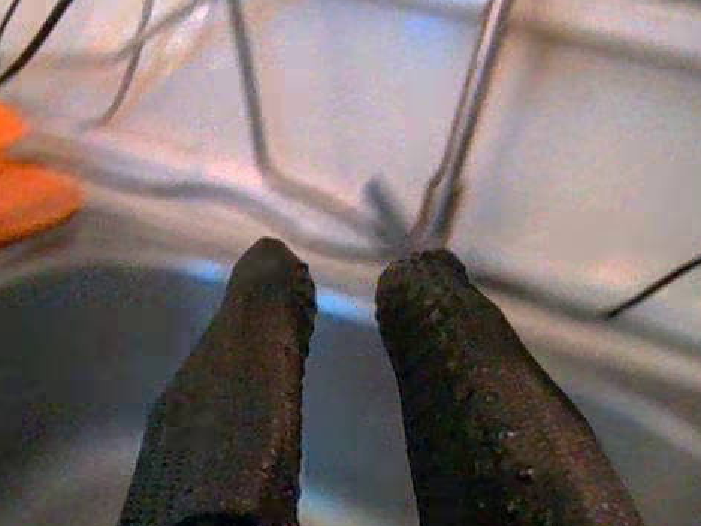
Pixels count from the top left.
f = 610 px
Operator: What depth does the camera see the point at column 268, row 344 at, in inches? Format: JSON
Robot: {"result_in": 2.8}
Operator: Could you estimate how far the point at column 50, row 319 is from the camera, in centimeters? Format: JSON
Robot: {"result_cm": 36.5}
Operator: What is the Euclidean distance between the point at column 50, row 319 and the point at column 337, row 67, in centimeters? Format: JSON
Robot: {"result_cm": 26.7}
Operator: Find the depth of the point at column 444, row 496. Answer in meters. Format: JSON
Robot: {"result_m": 0.069}
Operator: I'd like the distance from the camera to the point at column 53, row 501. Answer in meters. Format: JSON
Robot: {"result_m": 0.390}
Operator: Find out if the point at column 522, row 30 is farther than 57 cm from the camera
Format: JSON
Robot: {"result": false}
